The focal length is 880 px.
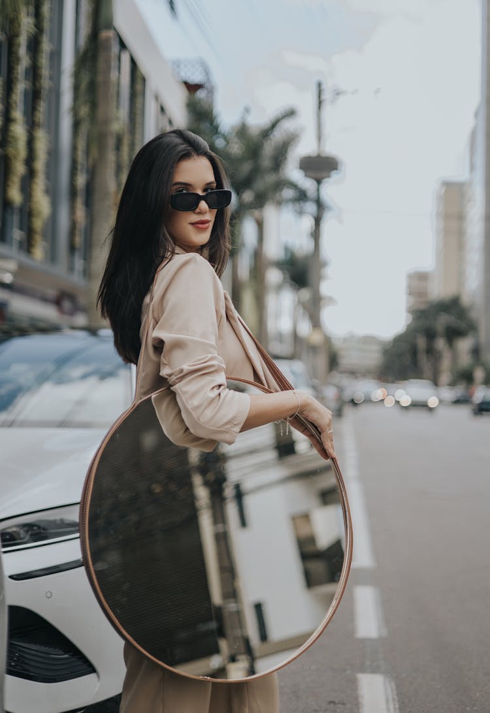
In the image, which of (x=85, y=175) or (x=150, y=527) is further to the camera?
(x=85, y=175)

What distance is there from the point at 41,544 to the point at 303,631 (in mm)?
1140

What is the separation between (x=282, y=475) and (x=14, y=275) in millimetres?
21410

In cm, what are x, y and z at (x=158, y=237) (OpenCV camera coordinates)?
(-19, -26, 195)

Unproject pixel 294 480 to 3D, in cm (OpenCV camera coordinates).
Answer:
(11, 27, 192)

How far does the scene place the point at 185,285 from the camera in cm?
177

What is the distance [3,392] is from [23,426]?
429mm

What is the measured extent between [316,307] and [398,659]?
27.3m

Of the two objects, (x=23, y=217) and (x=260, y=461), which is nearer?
(x=260, y=461)

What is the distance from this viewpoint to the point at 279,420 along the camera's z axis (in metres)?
1.88

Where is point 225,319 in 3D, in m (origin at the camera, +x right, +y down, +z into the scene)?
(-0.04, -0.08, 1.88)

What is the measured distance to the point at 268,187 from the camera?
30.9 m

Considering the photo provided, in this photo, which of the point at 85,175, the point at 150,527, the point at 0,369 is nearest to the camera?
the point at 150,527

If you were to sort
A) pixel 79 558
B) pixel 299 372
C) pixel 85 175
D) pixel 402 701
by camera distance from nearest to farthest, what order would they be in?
pixel 79 558
pixel 402 701
pixel 299 372
pixel 85 175

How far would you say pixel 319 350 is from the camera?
3138 cm

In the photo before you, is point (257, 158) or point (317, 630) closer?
point (317, 630)

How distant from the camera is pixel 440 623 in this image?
14.9ft

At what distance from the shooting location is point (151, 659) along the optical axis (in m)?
1.70

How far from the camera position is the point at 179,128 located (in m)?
2.08

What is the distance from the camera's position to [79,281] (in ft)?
82.8

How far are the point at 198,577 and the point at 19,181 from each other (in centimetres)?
2262

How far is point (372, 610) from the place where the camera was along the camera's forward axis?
481 centimetres

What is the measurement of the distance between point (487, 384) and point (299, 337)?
16.0 metres
